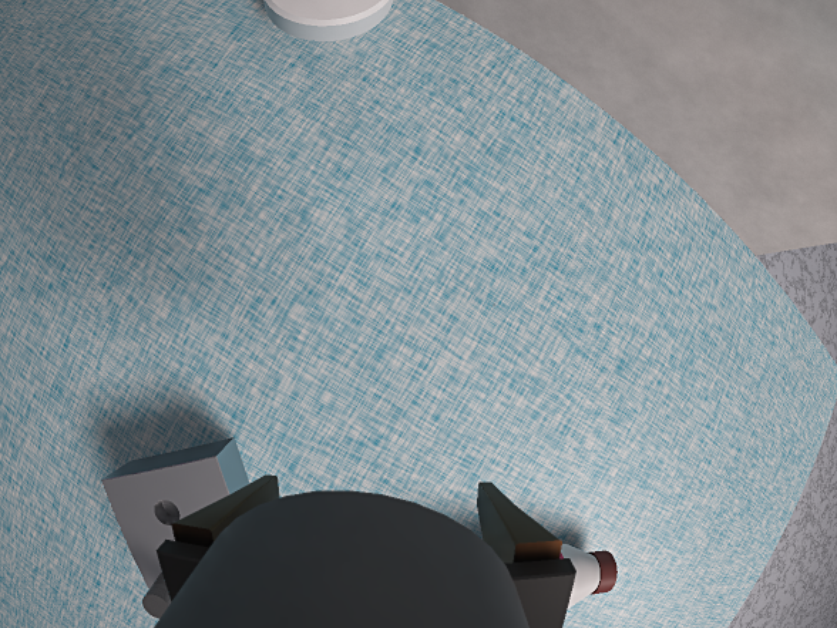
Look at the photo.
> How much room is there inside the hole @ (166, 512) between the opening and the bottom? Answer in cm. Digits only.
1.2
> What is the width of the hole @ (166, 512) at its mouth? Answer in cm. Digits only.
1.5
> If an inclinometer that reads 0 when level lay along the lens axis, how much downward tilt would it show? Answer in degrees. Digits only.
80
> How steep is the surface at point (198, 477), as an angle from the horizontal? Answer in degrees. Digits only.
0
